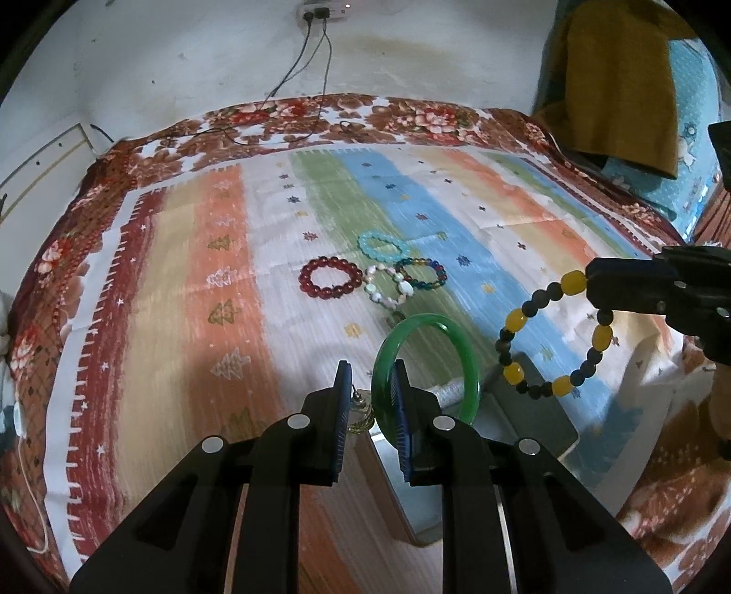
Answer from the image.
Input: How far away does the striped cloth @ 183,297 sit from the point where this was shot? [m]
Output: 0.292 m
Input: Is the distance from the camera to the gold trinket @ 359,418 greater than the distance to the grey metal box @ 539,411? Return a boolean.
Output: False
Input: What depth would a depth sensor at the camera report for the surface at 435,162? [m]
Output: 0.651 m
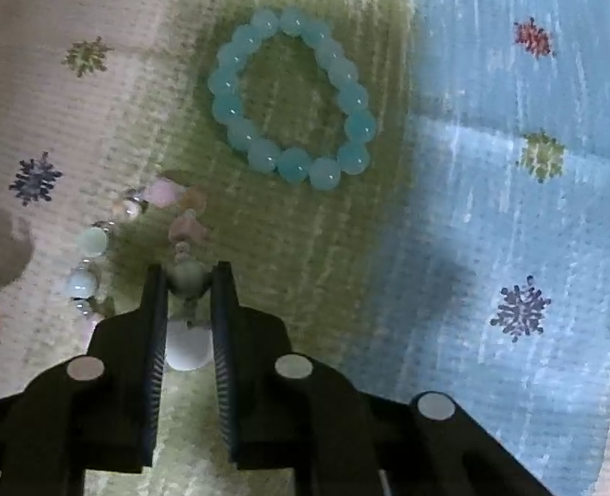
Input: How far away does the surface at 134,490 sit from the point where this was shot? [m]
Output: 0.138 m
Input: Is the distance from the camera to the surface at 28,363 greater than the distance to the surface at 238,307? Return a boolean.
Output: True
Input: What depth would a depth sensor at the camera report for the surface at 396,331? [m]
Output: 0.153 m
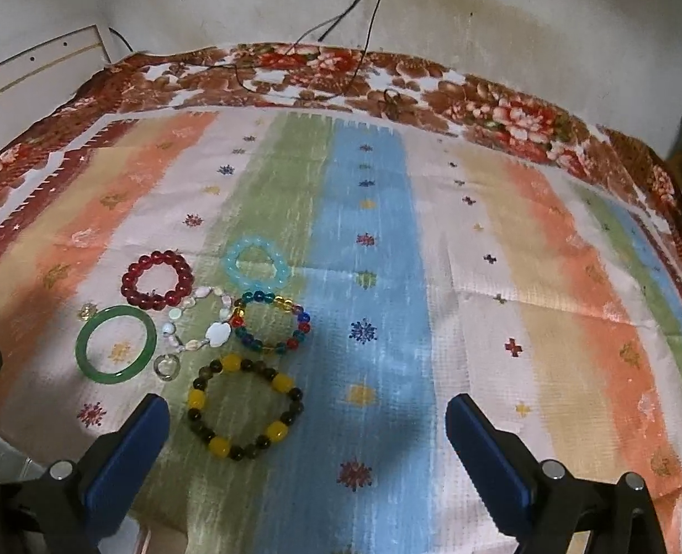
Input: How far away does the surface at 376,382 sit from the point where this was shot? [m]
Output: 0.243 m
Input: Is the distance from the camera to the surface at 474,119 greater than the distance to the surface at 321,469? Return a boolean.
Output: True
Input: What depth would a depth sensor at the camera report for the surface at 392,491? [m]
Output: 0.184 m
